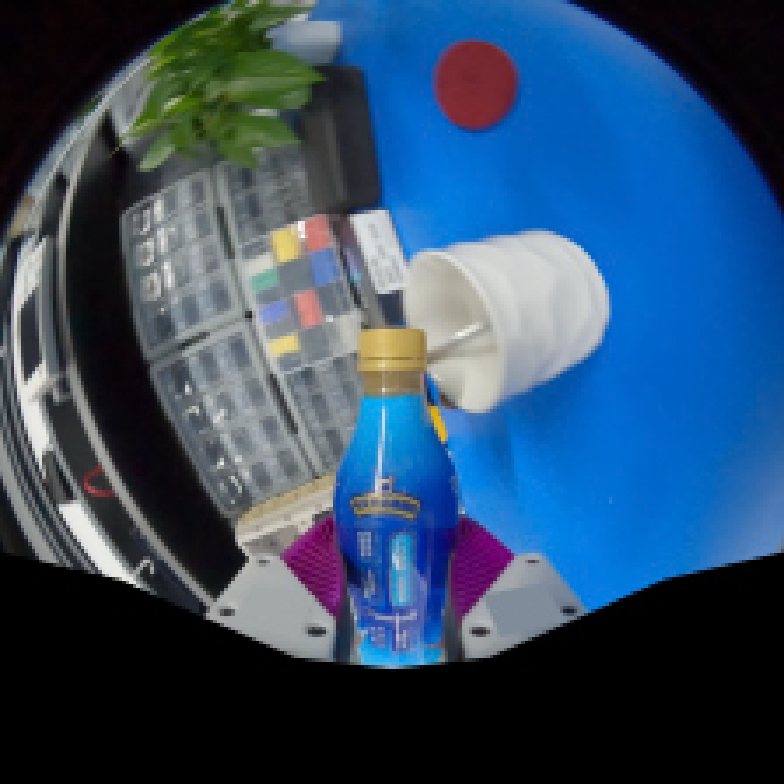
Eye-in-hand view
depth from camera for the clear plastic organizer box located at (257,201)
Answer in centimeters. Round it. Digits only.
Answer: 37
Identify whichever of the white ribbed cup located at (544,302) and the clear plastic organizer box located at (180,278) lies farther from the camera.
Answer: clear plastic organizer box
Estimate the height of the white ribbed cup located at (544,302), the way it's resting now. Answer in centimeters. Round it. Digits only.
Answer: 9
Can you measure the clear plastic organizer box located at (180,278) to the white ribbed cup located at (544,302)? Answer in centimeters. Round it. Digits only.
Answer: 46
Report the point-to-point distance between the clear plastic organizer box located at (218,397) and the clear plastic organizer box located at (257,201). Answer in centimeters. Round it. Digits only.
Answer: 31
